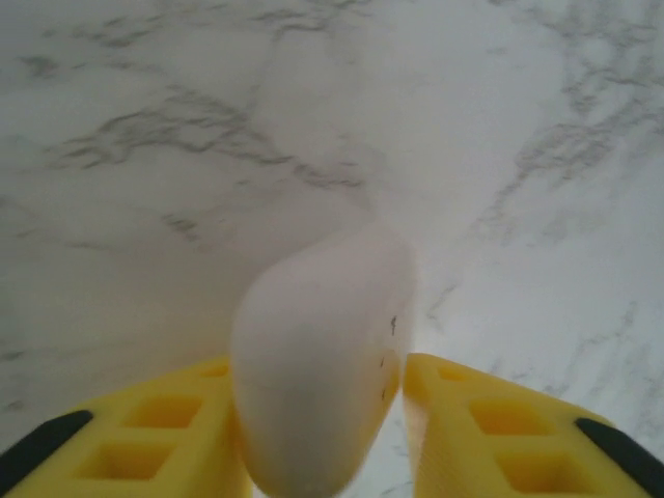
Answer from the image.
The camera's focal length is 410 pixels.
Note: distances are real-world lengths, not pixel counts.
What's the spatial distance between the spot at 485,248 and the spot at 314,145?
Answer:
Straight-line distance, the spot at 485,248 to the spot at 314,145: 7.5 cm.
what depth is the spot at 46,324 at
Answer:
The spot at 46,324 has a depth from the camera of 7.4 cm.
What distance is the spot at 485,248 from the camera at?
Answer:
The range from the camera to the spot at 485,248 is 13.9 cm.
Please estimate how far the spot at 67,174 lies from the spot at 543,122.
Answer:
The 3D distance between the spot at 67,174 and the spot at 543,122 comes to 14.6 cm.
